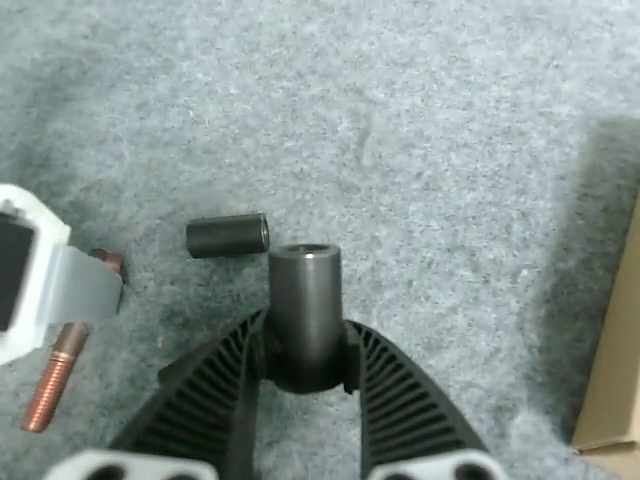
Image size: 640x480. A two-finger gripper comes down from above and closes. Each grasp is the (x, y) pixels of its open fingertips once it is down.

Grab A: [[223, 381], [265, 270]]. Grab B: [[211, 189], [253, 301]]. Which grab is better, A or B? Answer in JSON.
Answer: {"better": "B", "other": "misses"}

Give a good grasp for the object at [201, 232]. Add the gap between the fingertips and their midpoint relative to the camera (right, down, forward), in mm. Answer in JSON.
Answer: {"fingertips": [[228, 280], [232, 206]], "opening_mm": 38, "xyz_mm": [-45, 1, 202]}

